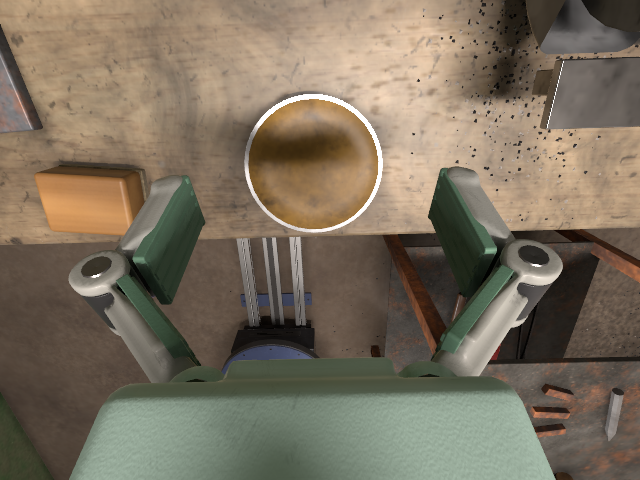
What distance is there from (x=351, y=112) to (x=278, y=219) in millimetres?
104

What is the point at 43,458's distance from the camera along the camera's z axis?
1854 millimetres

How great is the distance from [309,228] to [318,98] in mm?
103

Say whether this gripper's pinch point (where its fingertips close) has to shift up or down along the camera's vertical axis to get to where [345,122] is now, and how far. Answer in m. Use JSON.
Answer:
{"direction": "up", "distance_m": 0.069}

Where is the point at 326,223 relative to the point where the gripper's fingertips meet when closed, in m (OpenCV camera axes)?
(0.008, 0.004, 0.145)

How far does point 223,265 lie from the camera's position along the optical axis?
133.0cm

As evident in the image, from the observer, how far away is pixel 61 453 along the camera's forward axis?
183.5 cm

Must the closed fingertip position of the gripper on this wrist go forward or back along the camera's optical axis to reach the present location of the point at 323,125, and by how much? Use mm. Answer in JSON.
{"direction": "forward", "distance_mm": 112}

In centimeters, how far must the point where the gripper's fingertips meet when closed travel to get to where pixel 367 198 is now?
14.4

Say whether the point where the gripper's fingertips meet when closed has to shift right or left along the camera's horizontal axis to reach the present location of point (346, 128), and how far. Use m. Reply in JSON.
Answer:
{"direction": "right", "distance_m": 0.022}

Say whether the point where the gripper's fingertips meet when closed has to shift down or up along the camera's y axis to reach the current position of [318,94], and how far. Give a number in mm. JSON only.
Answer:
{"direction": "up", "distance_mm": 89}

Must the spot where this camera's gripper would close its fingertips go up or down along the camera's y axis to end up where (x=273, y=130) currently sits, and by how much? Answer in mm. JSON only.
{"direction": "up", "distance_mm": 64}

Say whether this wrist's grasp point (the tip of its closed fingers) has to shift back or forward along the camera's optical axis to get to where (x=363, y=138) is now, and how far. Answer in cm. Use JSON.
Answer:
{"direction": "forward", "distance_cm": 11.5}

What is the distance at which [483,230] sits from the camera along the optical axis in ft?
0.329

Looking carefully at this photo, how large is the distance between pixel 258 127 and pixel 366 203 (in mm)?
105

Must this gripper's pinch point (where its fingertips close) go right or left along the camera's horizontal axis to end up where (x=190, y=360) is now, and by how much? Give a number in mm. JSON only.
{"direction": "left", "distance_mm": 30}

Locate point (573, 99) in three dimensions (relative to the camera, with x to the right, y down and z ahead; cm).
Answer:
(13.0, -7.2, 16.8)

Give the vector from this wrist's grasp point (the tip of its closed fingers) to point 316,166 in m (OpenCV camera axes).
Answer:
(-0.001, -0.040, 0.126)

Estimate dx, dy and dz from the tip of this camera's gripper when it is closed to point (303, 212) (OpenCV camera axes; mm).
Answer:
(-12, -5, 141)

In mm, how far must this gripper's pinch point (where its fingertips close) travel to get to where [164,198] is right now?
56
